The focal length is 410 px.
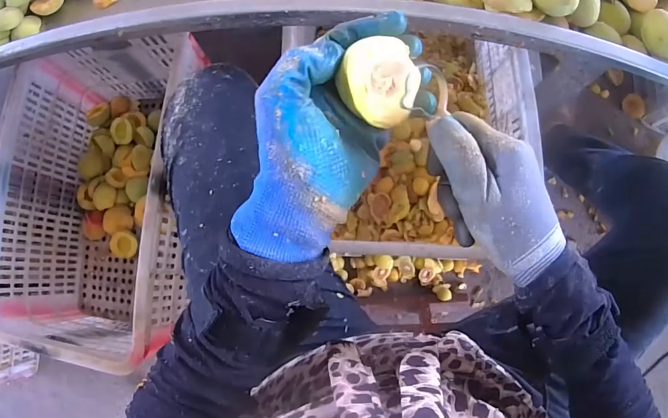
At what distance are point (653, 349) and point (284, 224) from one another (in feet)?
1.357

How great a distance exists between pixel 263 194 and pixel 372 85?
95mm

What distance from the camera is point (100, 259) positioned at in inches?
30.82

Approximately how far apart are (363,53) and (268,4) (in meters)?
0.188

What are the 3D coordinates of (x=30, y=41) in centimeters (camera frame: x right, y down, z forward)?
(-38.1, -23.0, 39.3)

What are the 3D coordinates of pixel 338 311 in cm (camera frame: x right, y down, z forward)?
(0.5, 10.3, 40.8)

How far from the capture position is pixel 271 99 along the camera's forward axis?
0.734ft

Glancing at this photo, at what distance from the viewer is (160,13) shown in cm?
38.2

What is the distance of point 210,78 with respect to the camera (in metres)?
0.398

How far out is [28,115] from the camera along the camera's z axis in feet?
1.916

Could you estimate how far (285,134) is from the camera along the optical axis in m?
0.226

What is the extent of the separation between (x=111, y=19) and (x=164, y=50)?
262 mm

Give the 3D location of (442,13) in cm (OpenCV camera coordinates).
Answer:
(10.7, -19.2, 36.3)

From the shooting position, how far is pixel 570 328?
0.227 metres

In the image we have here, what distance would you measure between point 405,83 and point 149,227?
382mm

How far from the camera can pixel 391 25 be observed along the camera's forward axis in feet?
0.832

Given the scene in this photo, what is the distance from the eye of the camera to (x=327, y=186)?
24.6cm
